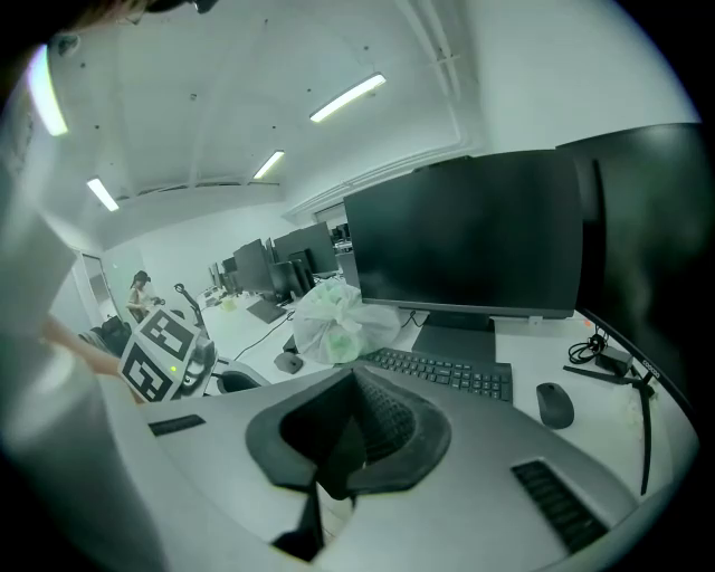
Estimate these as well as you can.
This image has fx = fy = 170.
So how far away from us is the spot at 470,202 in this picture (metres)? 0.277 m
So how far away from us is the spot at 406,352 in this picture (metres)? 0.407 m
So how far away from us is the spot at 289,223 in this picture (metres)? 4.937 m
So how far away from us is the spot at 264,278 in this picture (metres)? 0.945 m
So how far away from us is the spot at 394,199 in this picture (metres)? 0.367 m
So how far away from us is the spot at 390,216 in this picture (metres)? 0.388 m
